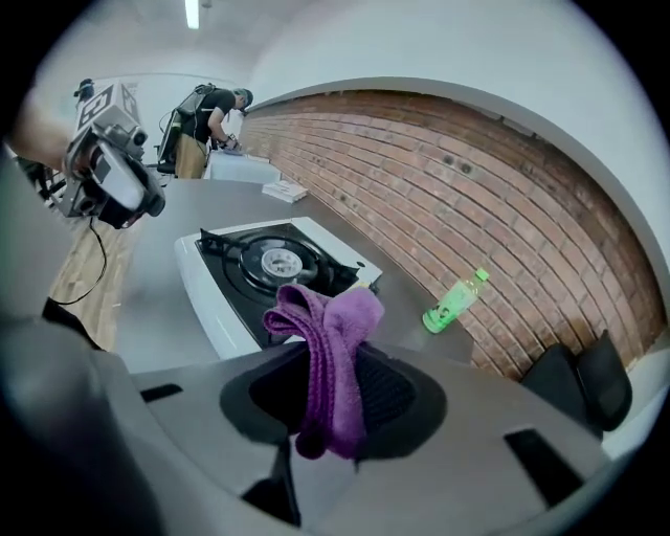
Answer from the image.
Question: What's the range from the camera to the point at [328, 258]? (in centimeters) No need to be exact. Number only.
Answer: 32

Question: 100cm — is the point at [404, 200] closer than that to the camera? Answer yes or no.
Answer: Yes.

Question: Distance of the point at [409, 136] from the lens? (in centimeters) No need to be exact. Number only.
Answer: 51

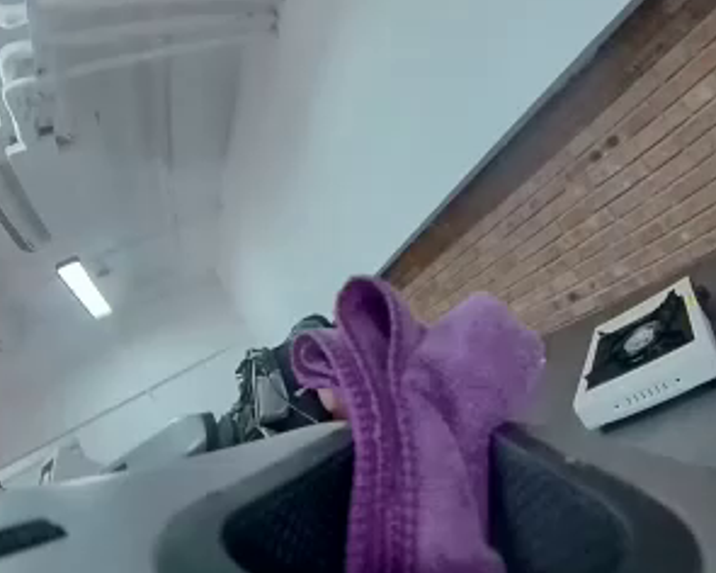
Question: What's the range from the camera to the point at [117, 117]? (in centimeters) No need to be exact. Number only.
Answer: 215

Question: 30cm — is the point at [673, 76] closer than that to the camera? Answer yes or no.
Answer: No.

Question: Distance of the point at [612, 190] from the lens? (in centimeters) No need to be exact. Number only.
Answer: 93

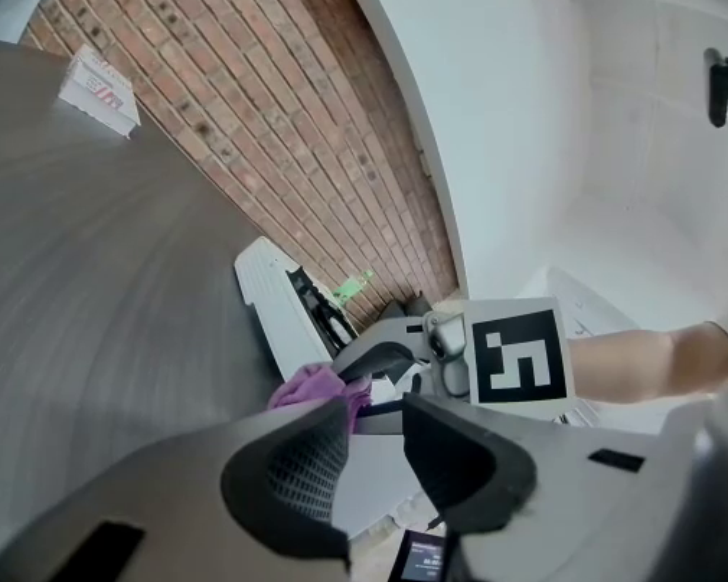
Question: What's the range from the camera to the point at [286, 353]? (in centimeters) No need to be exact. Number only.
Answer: 27

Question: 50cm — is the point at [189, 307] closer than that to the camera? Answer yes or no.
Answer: Yes.

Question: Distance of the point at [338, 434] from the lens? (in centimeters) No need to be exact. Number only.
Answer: 10

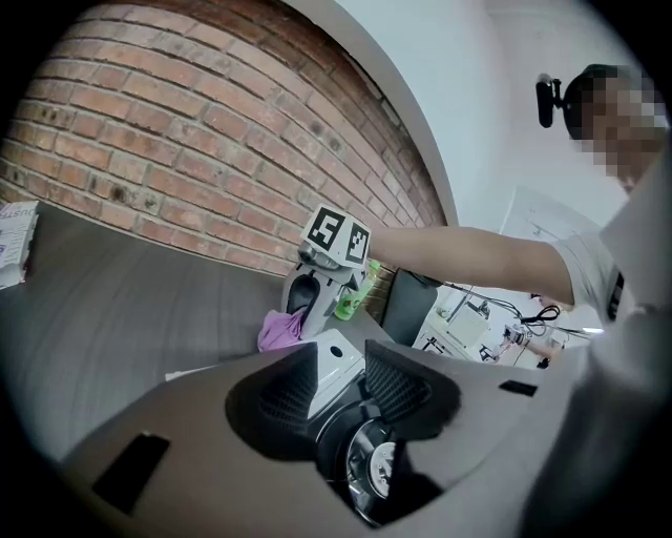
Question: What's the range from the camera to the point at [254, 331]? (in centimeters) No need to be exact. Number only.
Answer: 27

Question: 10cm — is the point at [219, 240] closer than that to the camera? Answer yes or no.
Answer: No.

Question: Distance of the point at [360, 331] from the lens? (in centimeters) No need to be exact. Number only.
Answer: 49

